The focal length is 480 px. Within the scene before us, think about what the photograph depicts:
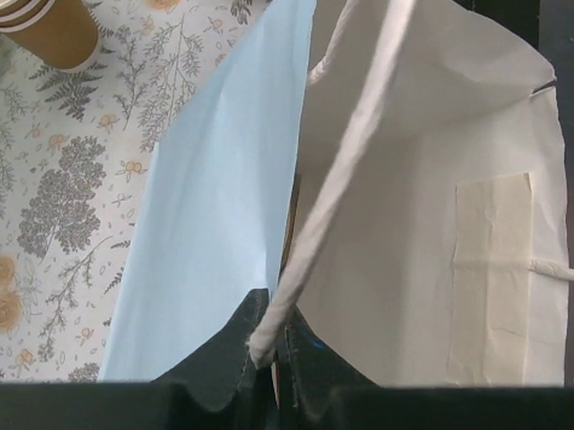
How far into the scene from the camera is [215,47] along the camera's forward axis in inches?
19.01

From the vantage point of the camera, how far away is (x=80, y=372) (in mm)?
416

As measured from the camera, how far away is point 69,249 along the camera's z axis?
1.479 feet

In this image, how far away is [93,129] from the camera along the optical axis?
0.482 meters

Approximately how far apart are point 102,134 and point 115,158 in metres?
0.032

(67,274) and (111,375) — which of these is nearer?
(111,375)

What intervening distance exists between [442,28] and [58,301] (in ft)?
1.290

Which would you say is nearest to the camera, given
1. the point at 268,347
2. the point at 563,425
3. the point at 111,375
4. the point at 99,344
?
the point at 563,425

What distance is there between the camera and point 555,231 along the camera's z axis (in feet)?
0.832

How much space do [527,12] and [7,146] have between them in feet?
1.717

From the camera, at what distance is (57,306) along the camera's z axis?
437mm

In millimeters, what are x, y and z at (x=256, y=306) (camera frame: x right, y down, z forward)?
(-8, 24, 126)

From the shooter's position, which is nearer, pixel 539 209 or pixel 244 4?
pixel 539 209

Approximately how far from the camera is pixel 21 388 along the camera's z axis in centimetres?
3.2

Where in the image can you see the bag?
[220, 195]

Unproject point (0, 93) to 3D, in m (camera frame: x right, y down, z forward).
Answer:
(-0.314, -0.133, 0.516)

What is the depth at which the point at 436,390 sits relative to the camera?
0.109ft

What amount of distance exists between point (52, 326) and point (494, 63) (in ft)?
1.370
